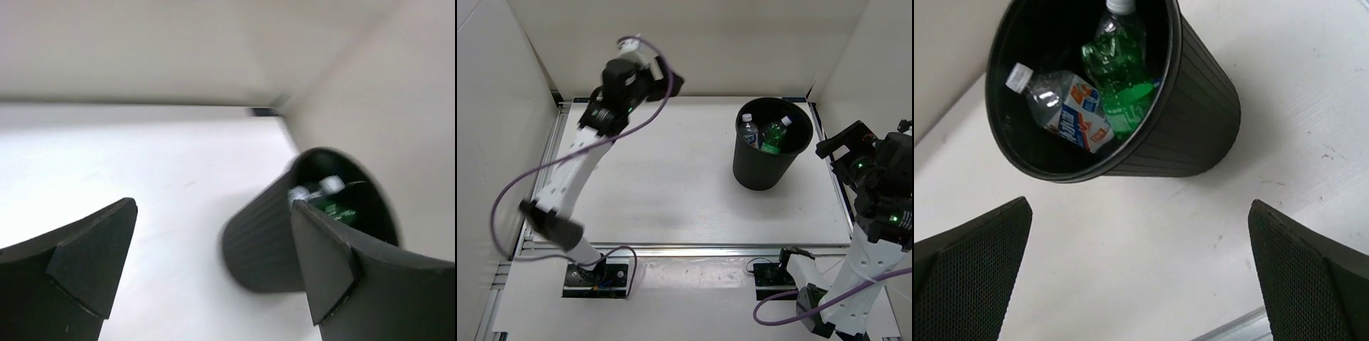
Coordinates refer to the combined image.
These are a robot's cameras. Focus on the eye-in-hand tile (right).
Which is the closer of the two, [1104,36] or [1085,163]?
[1104,36]

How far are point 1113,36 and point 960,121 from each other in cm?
63.8

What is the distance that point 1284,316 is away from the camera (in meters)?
0.11

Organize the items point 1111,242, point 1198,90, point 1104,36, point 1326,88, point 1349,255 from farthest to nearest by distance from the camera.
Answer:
point 1111,242 → point 1326,88 → point 1104,36 → point 1198,90 → point 1349,255

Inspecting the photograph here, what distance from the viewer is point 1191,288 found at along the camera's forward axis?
21.45 inches

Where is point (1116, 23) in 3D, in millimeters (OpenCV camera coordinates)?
(-26, -158, 393)

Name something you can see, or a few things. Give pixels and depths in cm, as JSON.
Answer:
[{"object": "labelled bottle", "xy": [1074, 117], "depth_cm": 42.0}, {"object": "green bottle", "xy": [1118, 59], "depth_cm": 38.6}]

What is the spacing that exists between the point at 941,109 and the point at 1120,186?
55.3 cm

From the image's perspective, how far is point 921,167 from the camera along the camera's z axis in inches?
37.39

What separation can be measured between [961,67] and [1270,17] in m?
0.65

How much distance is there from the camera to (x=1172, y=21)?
294 millimetres

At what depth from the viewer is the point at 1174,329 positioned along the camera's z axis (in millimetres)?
552

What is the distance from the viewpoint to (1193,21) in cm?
58.6

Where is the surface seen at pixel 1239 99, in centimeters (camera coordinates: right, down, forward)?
(14.5, -10.4, 53.4)

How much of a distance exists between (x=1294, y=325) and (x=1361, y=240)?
40.5 centimetres

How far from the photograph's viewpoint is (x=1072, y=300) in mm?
658

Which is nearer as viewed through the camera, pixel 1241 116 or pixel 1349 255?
pixel 1349 255

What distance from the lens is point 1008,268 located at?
13.1 cm
